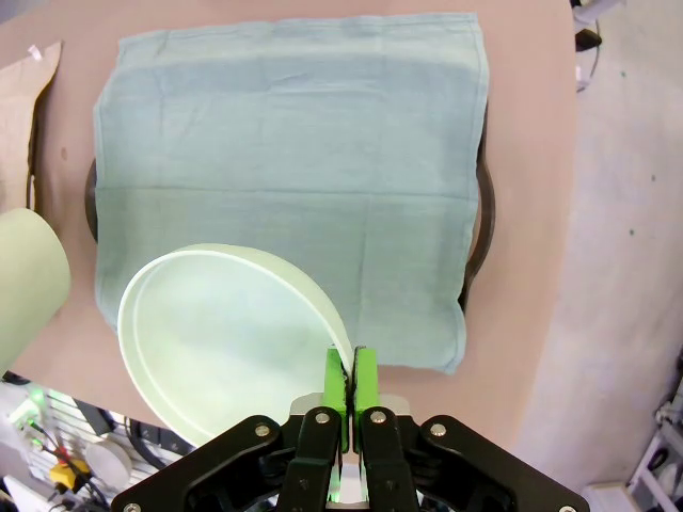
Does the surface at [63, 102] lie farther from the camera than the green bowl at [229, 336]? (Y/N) Y.
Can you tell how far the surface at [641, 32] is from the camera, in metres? The depth is 0.985 metres.
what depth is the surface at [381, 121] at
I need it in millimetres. It's roughly 344 millimetres from the lens.
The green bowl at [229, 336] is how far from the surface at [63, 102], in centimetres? I get 43.3 centimetres.
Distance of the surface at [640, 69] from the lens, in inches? 40.4 inches or so.
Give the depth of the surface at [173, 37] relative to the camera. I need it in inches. Looks like 13.7 inches.
